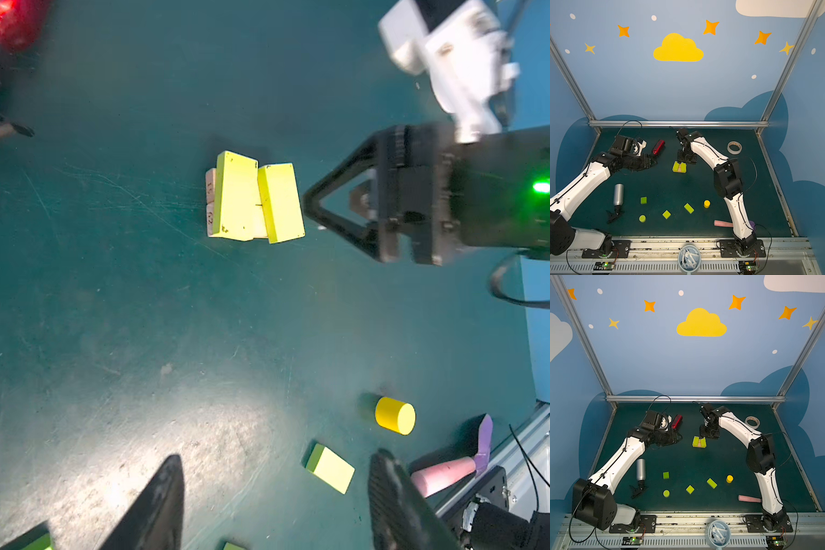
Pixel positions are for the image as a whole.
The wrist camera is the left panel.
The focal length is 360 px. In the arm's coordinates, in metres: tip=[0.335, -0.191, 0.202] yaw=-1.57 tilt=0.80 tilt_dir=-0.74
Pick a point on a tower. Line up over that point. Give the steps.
Tower: at (234, 196)
Spot straight below the gripper: (116, 359)
Offset right in the picture ~ 0.076 m
Offset up in the picture ~ 0.112 m
Picture right, in the arm's axes = (cos(yaw), sin(yaw)) = (cos(-1.57), sin(-1.57)) = (0.001, -1.000)
Picture up, in the arm's axes = (-sin(yaw), cos(yaw)) = (1.000, 0.001)
Move = offset right * picture right + offset up * picture up = 0.076 * (0.001, -1.000) + 0.112 * (1.000, 0.001) = (0.112, -0.076) m
New position = tip + move = (0.335, -0.191) + (0.112, -0.076) = (0.447, -0.267) m
Length of the move = sqrt(0.112**2 + (-0.076)**2) = 0.135 m
Lined up to begin with (within 0.02 m)? 0.135 >= 0.02, so no
